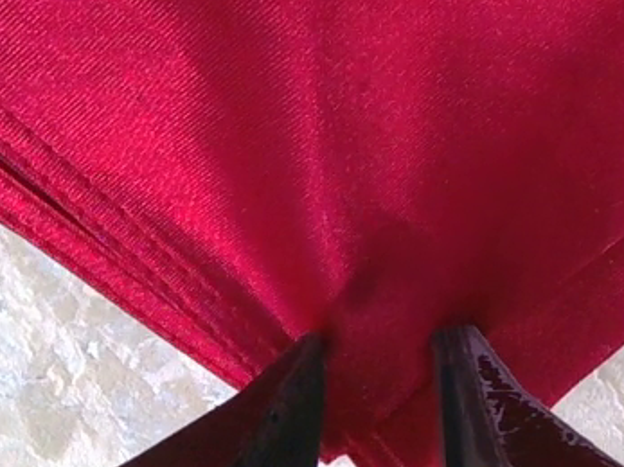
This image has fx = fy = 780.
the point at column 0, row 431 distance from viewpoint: 17.2 centimetres
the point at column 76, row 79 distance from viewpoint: 13.1 centimetres
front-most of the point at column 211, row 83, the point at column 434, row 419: The point at column 211, row 83
